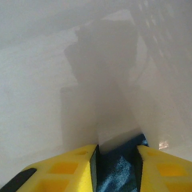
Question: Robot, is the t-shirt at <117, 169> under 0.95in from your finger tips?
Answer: Yes

